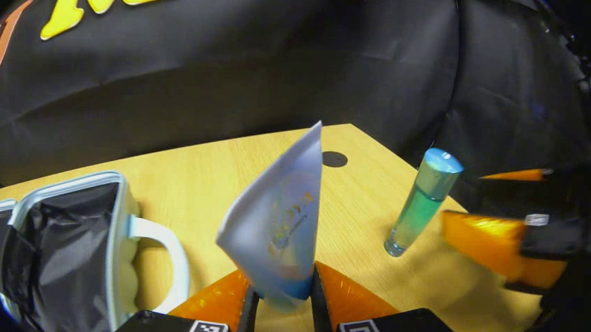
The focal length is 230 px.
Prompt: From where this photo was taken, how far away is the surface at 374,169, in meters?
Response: 0.388 meters

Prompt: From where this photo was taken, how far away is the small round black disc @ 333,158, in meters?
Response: 0.411 meters

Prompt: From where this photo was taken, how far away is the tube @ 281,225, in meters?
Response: 0.082 meters

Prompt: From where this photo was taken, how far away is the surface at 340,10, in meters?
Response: 0.370 meters

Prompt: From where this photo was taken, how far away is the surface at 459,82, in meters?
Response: 0.470 meters

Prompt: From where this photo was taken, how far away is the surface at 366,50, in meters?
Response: 0.456 meters

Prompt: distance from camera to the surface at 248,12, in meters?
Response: 0.314 meters

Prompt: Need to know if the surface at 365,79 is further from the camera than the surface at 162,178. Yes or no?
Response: Yes

